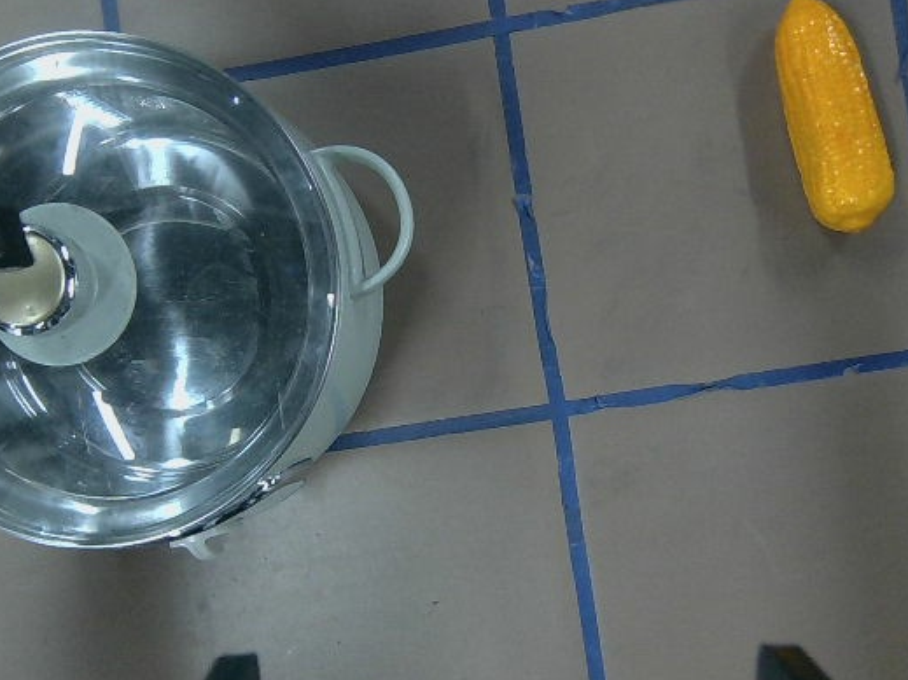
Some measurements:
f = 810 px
Rotating the image by a full turn, which half holds the corn, left or right?
1) left
2) right
Answer:
2
Taking max over x of the image's centre point and the corn, which would be picked, the centre or the object?
1) the centre
2) the object
Answer:
2
